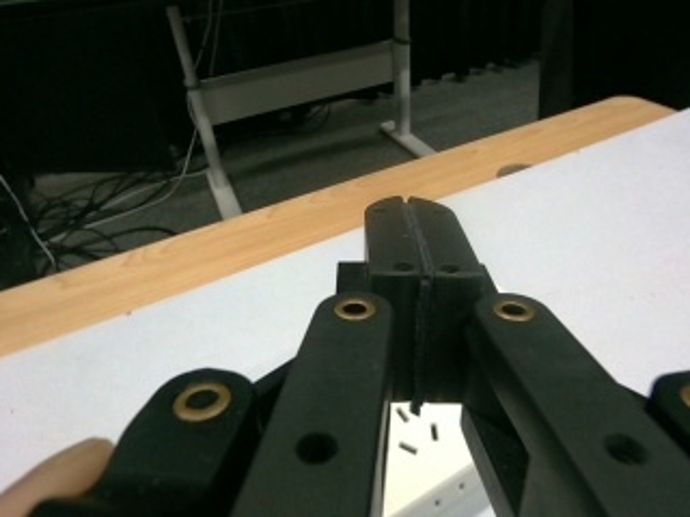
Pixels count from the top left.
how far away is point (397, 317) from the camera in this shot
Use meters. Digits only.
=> 0.087
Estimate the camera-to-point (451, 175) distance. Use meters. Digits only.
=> 0.456
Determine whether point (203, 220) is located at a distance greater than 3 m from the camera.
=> no
